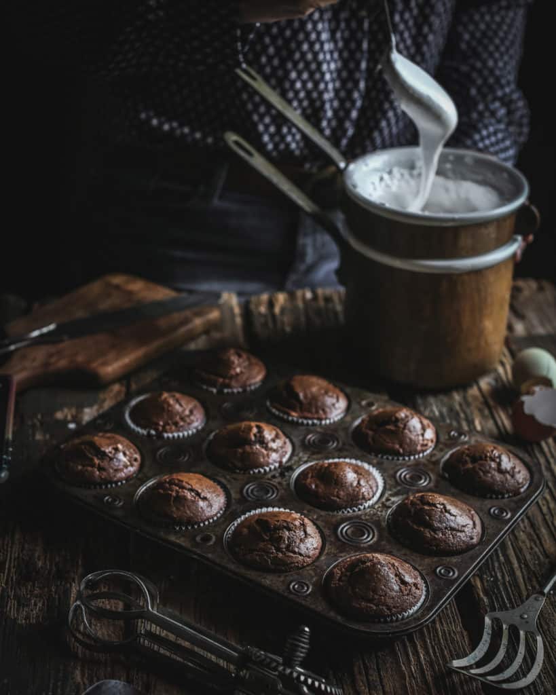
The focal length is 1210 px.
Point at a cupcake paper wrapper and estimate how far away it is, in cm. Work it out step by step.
Position in the image: (169, 521)
Endpoints: (135, 505), (223, 513)
Size in pixels = sqrt((223 - 135)^2 + (513 - 505)^2) = 88 px
Actual size ≈ 6.3 cm
Depth = focal length * actual size / size in pixels = 1210 * 6.3 / 88 = 86.6 cm
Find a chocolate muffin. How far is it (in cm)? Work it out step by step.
Position in the image: (375, 587)
Endpoints: (325, 583), (425, 592)
Size in pixels = sqrt((425 - 325)^2 + (592 - 583)^2) = 100 px
Actual size ≈ 6.6 cm
Depth = focal length * actual size / size in pixels = 1210 * 6.6 / 100 = 79.9 cm
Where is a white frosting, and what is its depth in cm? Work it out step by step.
Position in the image: (439, 193)
Endpoints: (360, 183), (502, 201)
Size in pixels = sqrt((502 - 360)^2 + (201 - 183)^2) = 143 px
Actual size ≈ 12.3 cm
Depth = focal length * actual size / size in pixels = 1210 * 12.3 / 143 = 104.1 cm
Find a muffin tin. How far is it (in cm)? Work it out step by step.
Position in the image: (285, 497)
Endpoints: (52, 453), (500, 539)
Size in pixels = sqrt((500 - 52)^2 + (539 - 453)^2) = 456 px
Actual size ≈ 33.6 cm
Depth = focal length * actual size / size in pixels = 1210 * 33.6 / 456 = 89.2 cm
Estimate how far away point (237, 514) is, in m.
0.87
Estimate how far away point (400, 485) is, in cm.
90.5
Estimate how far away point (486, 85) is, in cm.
126.3
